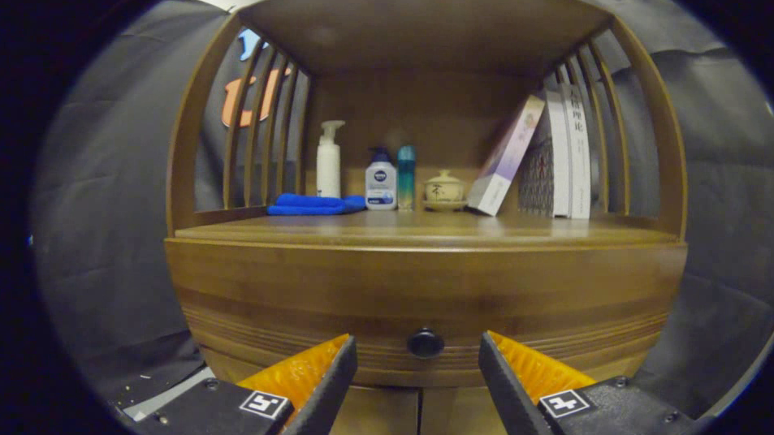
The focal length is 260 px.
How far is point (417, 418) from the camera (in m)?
0.202
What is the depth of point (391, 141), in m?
0.508
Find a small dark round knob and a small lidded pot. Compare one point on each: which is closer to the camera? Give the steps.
Small dark round knob: at (425, 342), depth ≈ 17.6 cm
Small lidded pot: at (444, 190), depth ≈ 44.3 cm
Comparison: 17.6 < 44.3
Answer: small dark round knob
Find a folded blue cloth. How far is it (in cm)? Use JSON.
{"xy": [316, 204], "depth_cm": 38.9}
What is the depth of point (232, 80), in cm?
71.7
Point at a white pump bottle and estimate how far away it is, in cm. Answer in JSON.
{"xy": [329, 159], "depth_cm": 44.3}
